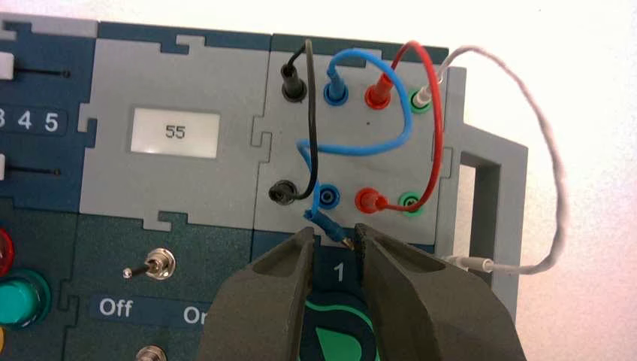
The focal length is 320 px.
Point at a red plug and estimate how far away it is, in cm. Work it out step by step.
Location: (370, 201)
Endpoints: (362, 211), (377, 192)
Apparent span = √((377 − 362)² + (211 − 192)²) = 24 px
Actual span ≈ 1.3 cm
Depth = focal length × actual span ÷ apparent span = 320 × 1.3 ÷ 24 = 17.3 cm
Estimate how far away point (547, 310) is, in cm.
25.7
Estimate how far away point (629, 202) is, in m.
0.258
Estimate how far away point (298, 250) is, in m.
0.107
